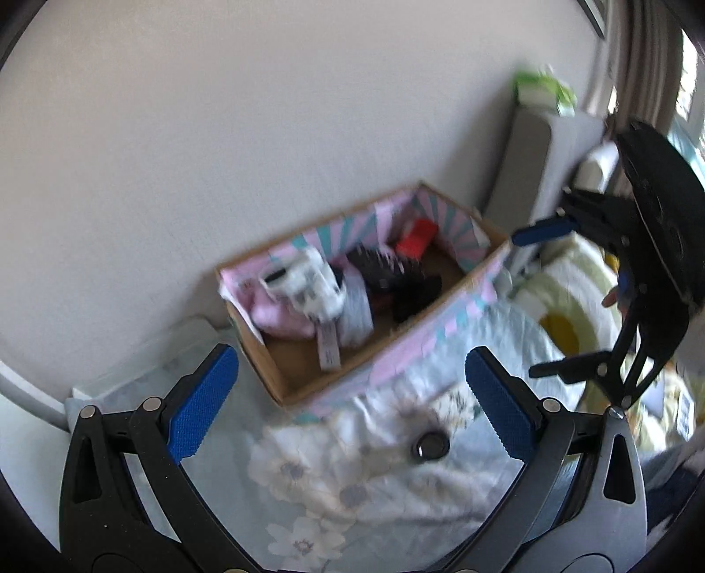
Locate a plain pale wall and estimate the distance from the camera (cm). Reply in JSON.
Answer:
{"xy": [220, 132], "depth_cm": 21.1}

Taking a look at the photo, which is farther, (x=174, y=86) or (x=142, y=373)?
(x=142, y=373)

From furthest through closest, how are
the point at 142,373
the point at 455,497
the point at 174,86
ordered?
the point at 142,373 > the point at 455,497 > the point at 174,86

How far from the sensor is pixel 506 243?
30.5 centimetres

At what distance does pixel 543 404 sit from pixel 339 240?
0.303 m

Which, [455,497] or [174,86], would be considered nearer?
[174,86]

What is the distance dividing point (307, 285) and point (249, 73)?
24.0cm

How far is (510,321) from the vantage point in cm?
35.1

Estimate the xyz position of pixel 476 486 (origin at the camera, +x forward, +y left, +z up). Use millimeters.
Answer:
(216, -140, -231)

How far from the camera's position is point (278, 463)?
246mm

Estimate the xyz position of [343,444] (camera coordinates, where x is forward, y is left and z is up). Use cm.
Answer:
(26.5, 1.0, -18.3)

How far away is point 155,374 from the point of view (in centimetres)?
30.1

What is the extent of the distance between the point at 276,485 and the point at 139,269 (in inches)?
11.47

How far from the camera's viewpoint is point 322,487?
0.755 feet

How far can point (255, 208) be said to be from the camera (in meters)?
0.282

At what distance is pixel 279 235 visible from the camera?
314 mm

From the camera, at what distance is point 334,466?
0.810 feet

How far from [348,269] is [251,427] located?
0.231 m
